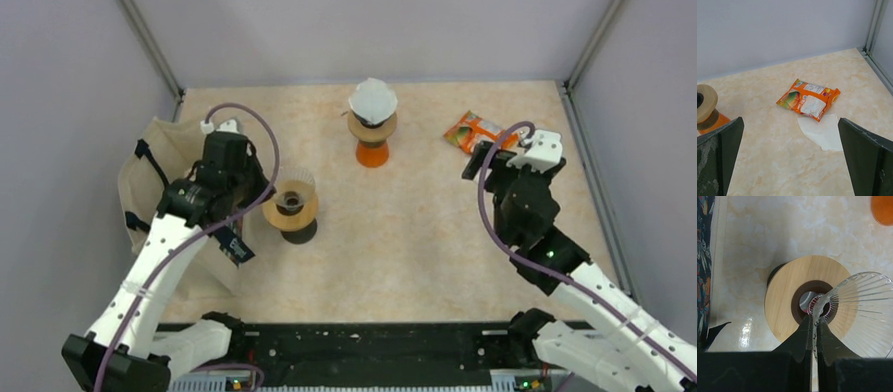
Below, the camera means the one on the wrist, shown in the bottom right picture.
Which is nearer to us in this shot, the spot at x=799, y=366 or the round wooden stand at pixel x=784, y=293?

The spot at x=799, y=366.

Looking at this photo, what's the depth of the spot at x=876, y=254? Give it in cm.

38.9 centimeters.

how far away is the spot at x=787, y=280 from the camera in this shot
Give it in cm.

20.2 centimeters.

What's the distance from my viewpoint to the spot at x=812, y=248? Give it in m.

0.352 meters.

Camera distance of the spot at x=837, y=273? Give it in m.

0.216 meters.

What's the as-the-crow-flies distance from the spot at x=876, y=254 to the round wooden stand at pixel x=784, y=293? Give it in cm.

28.6 centimeters.

